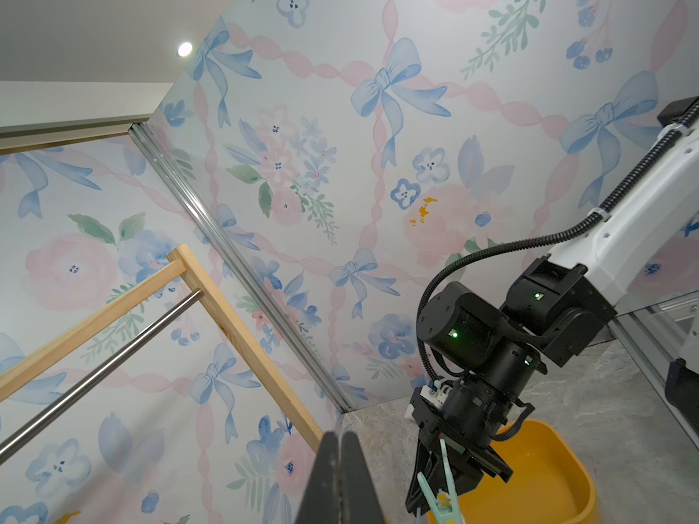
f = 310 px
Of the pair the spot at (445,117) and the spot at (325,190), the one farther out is the spot at (325,190).
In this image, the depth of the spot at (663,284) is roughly 65.8 centimetres.
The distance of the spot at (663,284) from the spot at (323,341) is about 80.2 centimetres.
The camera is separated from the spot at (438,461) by 31.5 centimetres.
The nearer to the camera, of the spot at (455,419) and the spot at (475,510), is the spot at (455,419).
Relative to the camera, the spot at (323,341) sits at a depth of 94.9 centimetres.
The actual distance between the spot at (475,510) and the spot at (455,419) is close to 36.3 centimetres.
